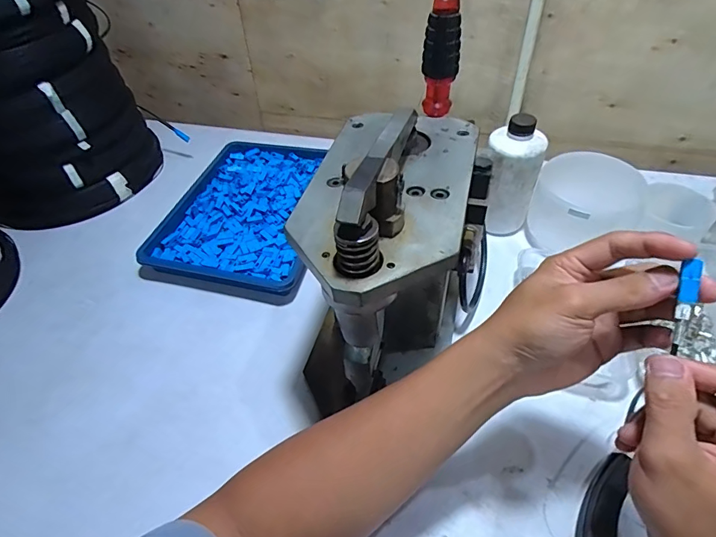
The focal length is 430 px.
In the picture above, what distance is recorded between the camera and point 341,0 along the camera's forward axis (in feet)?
2.524

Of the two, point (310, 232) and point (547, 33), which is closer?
point (310, 232)

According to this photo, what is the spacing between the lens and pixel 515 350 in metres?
0.293

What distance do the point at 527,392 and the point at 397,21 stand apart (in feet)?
2.311

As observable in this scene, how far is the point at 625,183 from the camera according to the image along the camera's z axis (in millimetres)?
563

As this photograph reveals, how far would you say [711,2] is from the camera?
0.648 meters

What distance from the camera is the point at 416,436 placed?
0.310m

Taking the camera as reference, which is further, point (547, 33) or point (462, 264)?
point (547, 33)

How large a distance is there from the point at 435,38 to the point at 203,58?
2.237ft

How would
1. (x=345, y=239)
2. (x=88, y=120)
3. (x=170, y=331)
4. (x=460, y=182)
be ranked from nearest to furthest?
1. (x=345, y=239)
2. (x=460, y=182)
3. (x=170, y=331)
4. (x=88, y=120)

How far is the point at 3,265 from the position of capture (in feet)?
1.786

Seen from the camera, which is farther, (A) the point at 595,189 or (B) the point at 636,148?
(B) the point at 636,148

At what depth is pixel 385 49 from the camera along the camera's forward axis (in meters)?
0.813

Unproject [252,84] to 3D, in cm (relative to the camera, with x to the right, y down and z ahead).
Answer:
(-23.2, -40.2, 92.3)

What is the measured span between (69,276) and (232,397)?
1.137ft

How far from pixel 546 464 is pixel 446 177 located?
28.7 cm

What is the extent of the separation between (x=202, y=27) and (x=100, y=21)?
24.2 centimetres

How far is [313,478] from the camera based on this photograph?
12.14 inches

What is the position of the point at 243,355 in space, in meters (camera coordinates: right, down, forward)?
(-0.137, 0.104, 0.504)

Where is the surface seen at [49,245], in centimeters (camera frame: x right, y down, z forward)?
(-50.2, -3.8, 66.5)

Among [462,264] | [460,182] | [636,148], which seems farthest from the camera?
[636,148]

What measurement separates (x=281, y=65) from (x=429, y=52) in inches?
22.25

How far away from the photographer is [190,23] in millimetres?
833
